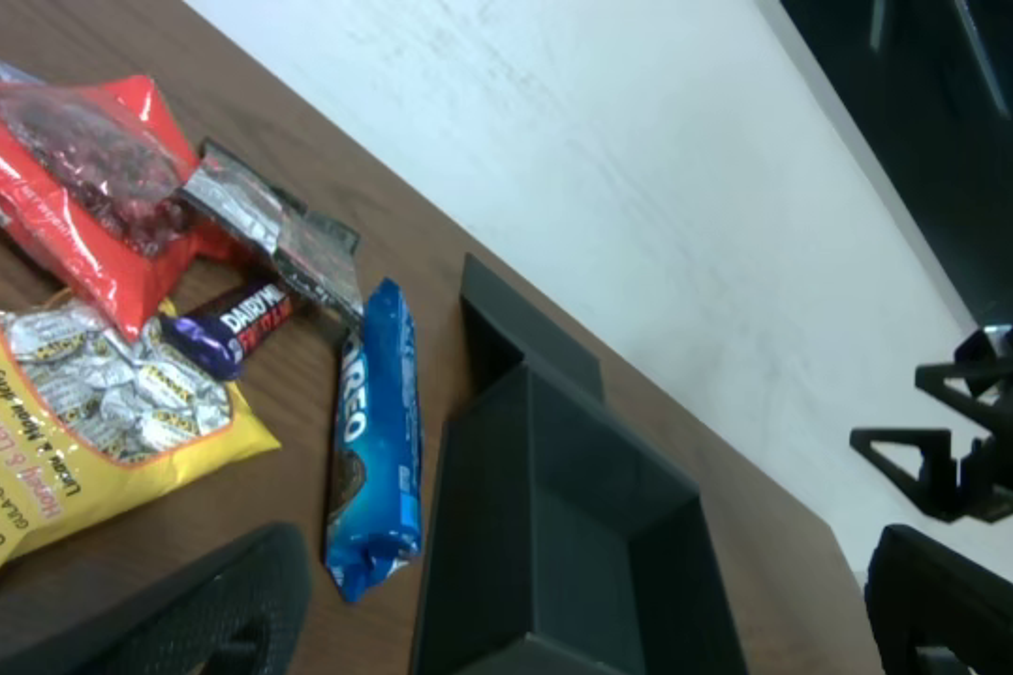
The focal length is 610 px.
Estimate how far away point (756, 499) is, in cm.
85.7
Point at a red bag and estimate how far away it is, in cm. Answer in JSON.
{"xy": [87, 160], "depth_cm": 25.1}
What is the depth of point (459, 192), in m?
0.653
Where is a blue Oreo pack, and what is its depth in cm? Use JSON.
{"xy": [373, 534], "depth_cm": 27.8}
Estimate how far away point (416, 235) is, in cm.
55.2
